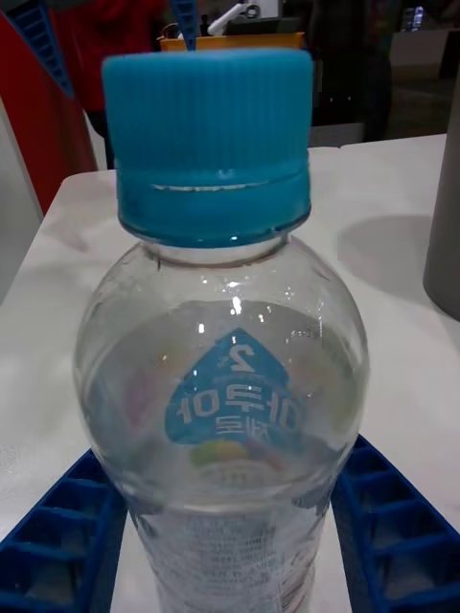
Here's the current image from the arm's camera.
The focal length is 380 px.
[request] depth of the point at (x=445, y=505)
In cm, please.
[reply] 20.7
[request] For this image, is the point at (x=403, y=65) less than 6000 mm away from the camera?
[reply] yes
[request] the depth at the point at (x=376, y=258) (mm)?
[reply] 432
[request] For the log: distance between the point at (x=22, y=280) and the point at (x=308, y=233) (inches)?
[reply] 13.9
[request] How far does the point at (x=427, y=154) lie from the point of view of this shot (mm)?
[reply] 771
